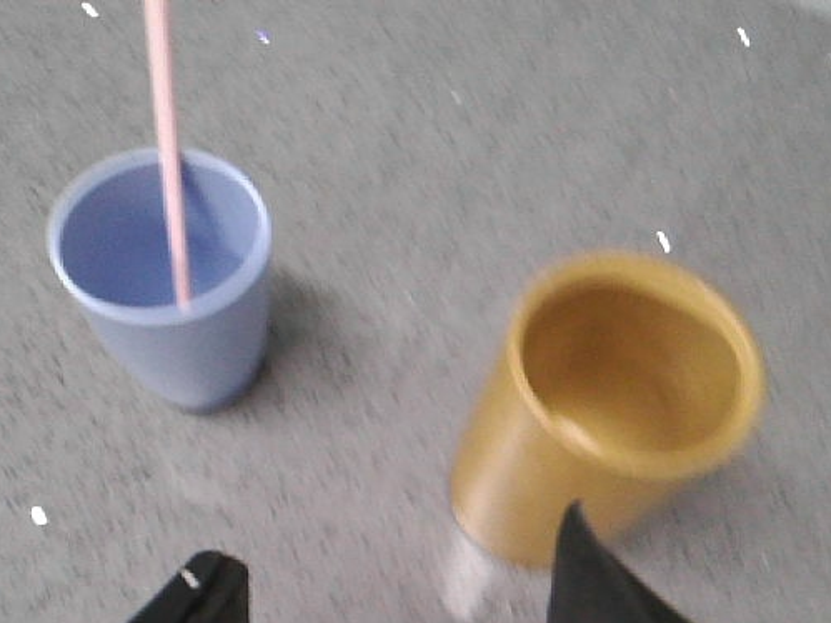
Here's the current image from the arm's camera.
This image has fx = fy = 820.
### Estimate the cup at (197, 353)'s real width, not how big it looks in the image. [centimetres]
8 cm

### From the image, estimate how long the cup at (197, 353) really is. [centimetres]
11 cm

